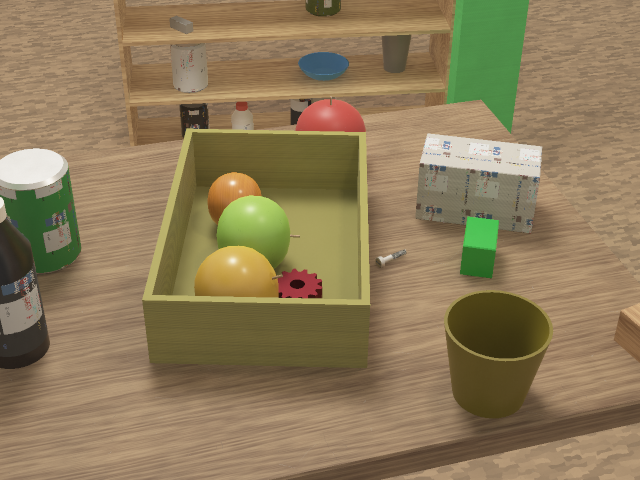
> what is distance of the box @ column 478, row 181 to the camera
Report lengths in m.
~1.081 m
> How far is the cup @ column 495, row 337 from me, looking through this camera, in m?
~0.916 m
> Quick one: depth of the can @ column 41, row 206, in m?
~0.990 m
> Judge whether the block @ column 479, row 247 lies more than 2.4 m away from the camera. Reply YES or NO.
NO
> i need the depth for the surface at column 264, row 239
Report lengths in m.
~0.989 m
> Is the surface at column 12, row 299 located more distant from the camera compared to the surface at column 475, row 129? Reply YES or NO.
NO
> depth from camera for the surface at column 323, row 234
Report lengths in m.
~1.096 m
